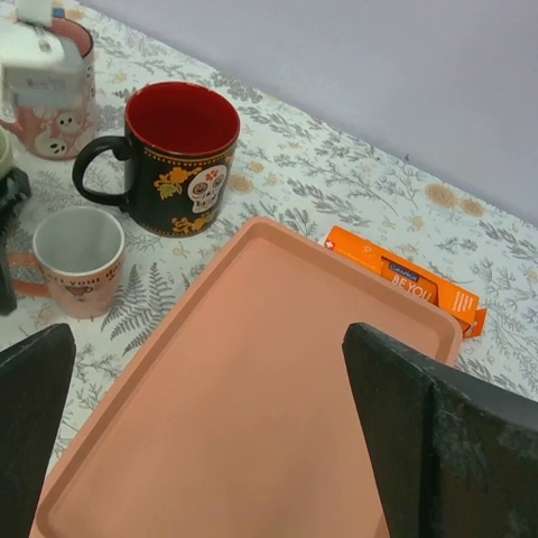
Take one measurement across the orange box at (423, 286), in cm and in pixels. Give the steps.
Real size ≈ 17.0 cm
Edge pixels: (334, 227), (484, 326)
Size in the image = sqrt((484 - 334)^2 + (326 - 227)^2) = 180 px
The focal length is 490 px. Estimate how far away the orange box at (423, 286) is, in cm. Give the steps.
Depth = focal length * real size / size in the image = 490 * 17.0 / 180 = 46.3 cm
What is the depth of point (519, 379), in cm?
46.3
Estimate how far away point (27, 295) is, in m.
0.433
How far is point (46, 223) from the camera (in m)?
0.375
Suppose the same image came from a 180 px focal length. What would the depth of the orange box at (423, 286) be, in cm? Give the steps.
Depth = focal length * real size / size in the image = 180 * 17.0 / 180 = 17.0 cm
